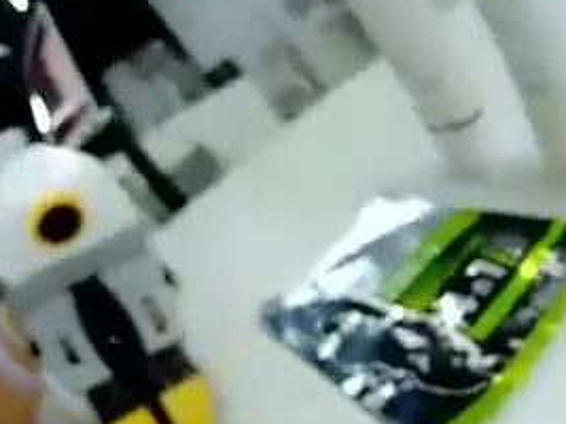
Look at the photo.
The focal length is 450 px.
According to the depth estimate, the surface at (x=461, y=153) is 26.4 centimetres from the camera.
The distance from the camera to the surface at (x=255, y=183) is 51.8 centimetres.
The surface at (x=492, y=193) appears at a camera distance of 23.3 centimetres.
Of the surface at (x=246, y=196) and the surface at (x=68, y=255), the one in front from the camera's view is the surface at (x=68, y=255).
